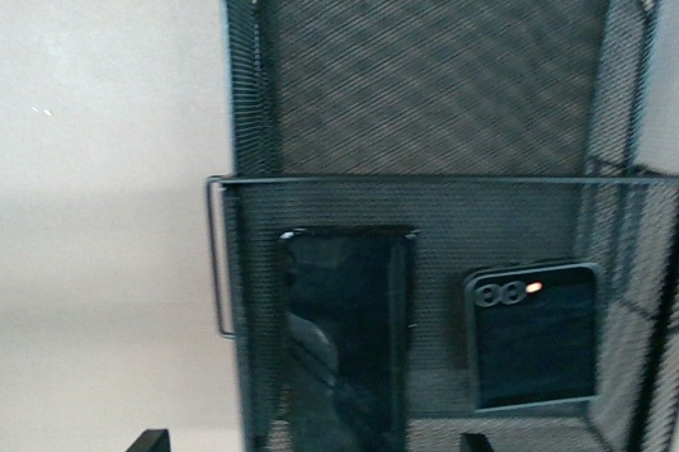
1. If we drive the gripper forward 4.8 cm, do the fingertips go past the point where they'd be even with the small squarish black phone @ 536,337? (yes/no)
No.
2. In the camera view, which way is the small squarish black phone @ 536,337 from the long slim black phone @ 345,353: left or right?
right
